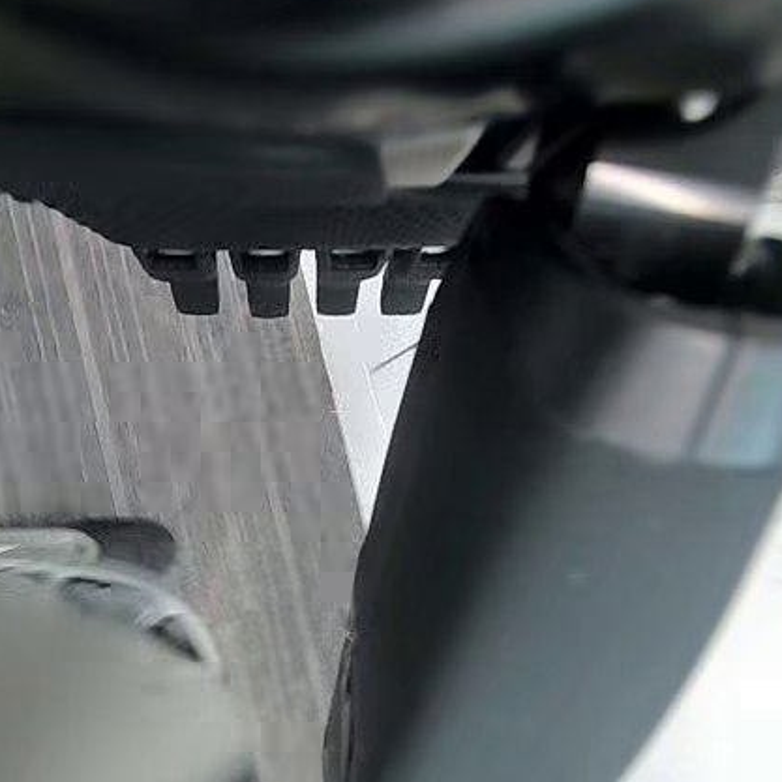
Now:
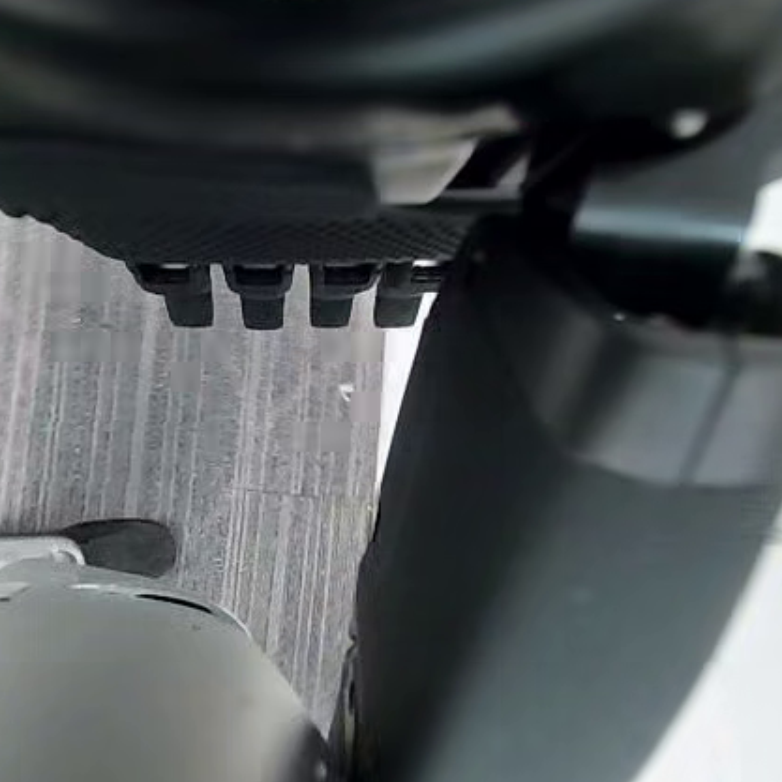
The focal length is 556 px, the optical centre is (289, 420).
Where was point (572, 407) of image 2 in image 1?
on the gripper
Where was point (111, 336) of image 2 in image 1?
[44, 321]
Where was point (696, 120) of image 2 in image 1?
moved
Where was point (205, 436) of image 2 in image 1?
[164, 389]
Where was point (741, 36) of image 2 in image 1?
on the gripper
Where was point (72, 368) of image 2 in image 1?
[14, 361]
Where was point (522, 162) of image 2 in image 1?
on the gripper
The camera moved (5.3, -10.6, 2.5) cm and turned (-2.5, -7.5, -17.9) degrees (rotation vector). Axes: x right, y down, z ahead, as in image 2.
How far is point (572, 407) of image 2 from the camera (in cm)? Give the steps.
Same point in image 1: it moves with the camera, so can't triangulate
Depth: about 4.1 cm
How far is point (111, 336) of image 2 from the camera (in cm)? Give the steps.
Same point in image 1: (44, 321)
Lens distortion: small
Without the rotation = (44, 321) rotated by (2.5, 7.5, 17.9) degrees = (167, 243)
Disparity in y = 243 - 336 = -93 px
Pixels from centre = 243 - 420 = -177 px
Depth = (focal length * move down - pixels from centre * move ahead) / disparity = (556 * (-10.6) - (-177) * 2.5) / (-93) = (-5893.6 - (-442.5)) / (-93) = -5451.1 / (-93) = 58.6 cm
